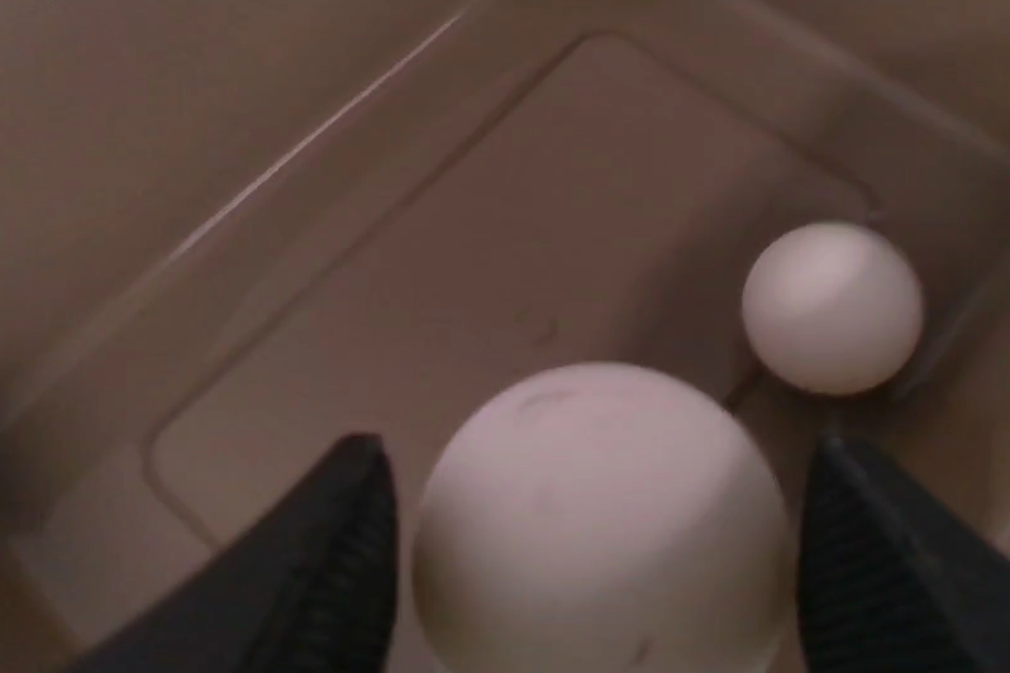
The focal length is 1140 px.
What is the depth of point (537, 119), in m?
0.340
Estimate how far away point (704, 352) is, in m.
0.300
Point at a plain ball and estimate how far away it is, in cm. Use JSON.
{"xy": [603, 548], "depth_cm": 11.2}
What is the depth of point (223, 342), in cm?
30.4
